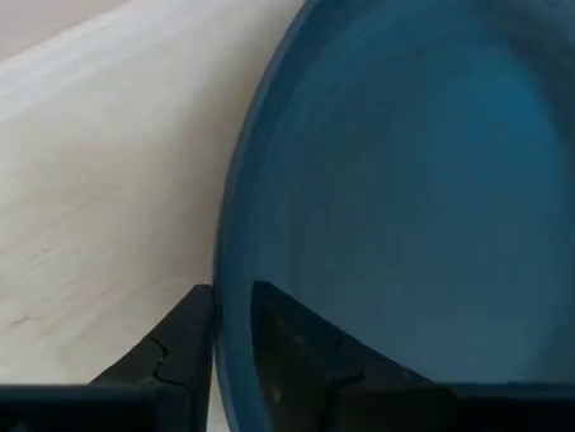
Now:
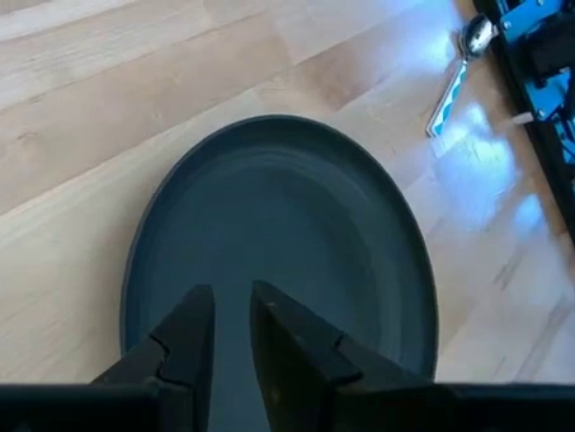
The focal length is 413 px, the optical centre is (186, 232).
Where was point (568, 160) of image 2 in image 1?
out of view
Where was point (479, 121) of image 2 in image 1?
out of view
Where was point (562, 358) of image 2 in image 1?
out of view
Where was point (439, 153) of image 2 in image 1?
out of view
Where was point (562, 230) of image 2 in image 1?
out of view
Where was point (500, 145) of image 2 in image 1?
out of view
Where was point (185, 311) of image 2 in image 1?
on the gripper
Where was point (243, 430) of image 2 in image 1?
hidden
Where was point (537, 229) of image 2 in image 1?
out of view
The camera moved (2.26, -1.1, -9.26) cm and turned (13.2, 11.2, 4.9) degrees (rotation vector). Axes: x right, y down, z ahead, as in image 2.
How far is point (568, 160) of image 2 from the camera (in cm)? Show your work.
Match in image 1: out of view, so can't triangulate
Estimated depth: about 48.3 cm
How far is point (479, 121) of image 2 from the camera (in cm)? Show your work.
Match in image 1: out of view, so can't triangulate
Estimated depth: about 44.4 cm
